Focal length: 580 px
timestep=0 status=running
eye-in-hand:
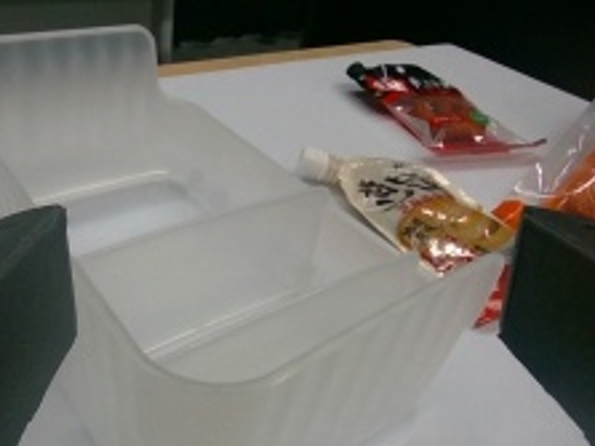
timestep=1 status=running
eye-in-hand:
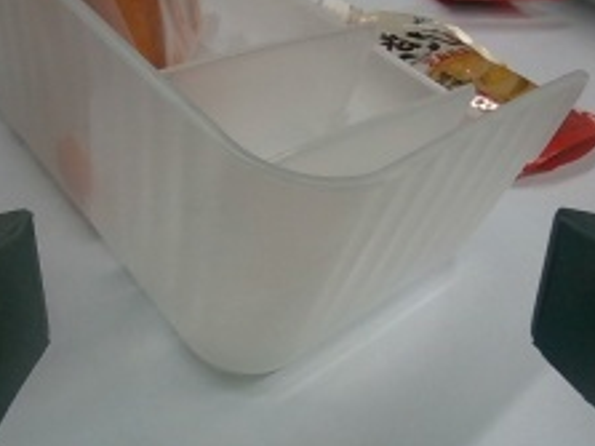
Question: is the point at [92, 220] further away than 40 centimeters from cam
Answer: No.

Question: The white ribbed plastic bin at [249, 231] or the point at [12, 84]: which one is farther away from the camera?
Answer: point at [12, 84]

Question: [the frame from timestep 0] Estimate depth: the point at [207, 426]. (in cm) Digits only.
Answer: 13.4

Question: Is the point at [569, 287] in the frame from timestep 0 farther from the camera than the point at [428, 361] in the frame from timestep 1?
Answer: No.

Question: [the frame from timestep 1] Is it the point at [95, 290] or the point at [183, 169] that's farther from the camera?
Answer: point at [95, 290]

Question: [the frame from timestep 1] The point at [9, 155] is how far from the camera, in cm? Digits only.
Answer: 23.3

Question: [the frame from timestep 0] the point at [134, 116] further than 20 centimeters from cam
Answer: Yes.

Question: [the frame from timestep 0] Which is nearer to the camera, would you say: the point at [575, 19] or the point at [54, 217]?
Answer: point at [54, 217]

